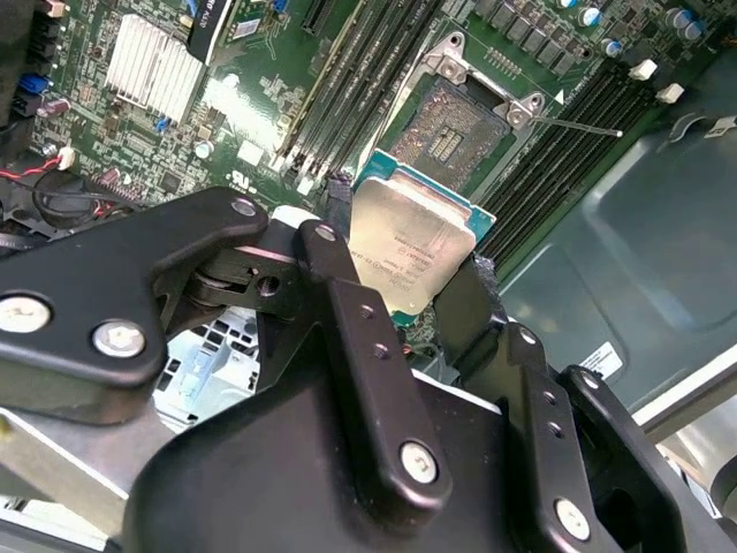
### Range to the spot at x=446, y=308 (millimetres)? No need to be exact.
151

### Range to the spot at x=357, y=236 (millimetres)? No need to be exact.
146

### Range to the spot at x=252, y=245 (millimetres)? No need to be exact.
101

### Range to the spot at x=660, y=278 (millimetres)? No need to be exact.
204

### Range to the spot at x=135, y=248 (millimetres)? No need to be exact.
76

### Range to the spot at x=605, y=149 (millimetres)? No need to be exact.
261

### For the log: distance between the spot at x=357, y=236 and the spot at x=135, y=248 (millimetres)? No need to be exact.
79

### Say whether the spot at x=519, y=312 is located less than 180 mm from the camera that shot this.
No

